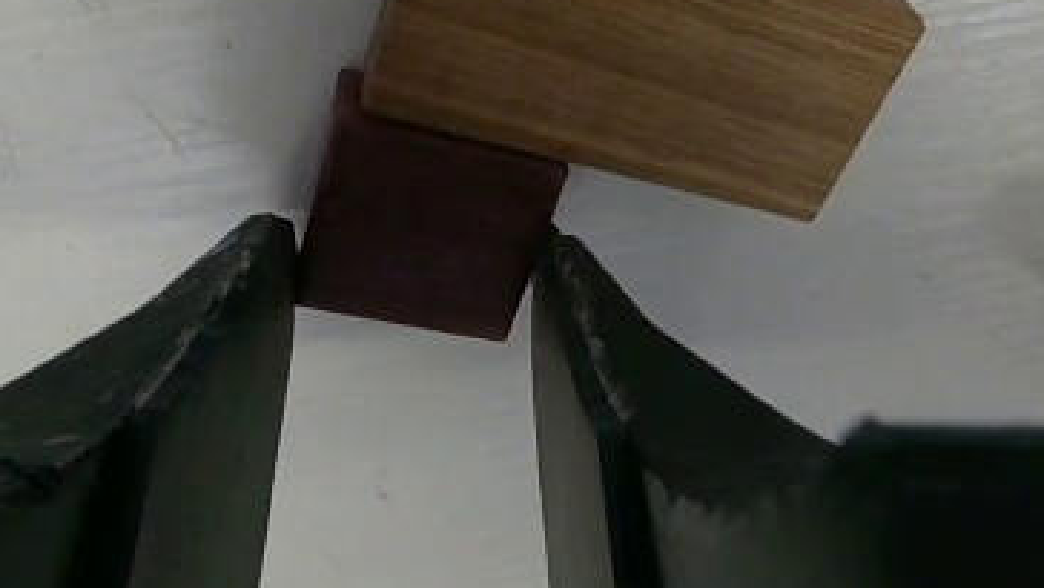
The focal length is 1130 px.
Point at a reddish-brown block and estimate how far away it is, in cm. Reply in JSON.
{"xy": [428, 219], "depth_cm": 14.3}
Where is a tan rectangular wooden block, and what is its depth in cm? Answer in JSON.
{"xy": [580, 24], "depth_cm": 12.7}
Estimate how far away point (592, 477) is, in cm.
7.7
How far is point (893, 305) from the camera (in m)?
0.168
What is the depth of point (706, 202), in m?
0.157
